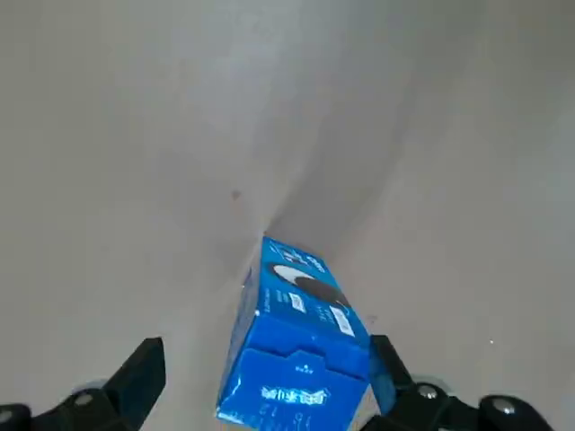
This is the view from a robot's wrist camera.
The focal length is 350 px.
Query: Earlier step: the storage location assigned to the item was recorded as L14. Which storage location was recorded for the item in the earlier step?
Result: Location L14
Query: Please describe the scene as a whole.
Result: A mostly blue box with white printing and a dark rounded graphic rests on a plain, light grey surface. Two black gripper fingers with visible metal fasteners enter from the lower left and lower right, and the right one is beside the box. A soft shadow extends across the surface behind the box.
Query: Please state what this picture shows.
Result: The picture shows a printed cardboard box, mostly blue, on a plain pale surface near the dark fingers of a gripper.
Query: Which of these two is further from the camera: the blue packet at (296, 337), pixel (529, 336)?
Result: That's pixel (529, 336).
Query: Please report the distance between the lens and pixel (83, 347). Report lengths in inches. No need to be exact.
Result: 13 in.
Query: Estimate how far from the lens pixel (256, 159) is. Report lengths in inches. No need to be exact.
Result: About 12 in from the camera.
Query: Can you estimate how far pixel (382, 265) is from the blue packet at (296, 337)? Report lengths in inches. No need to be exact.
Result: 8 in or so.
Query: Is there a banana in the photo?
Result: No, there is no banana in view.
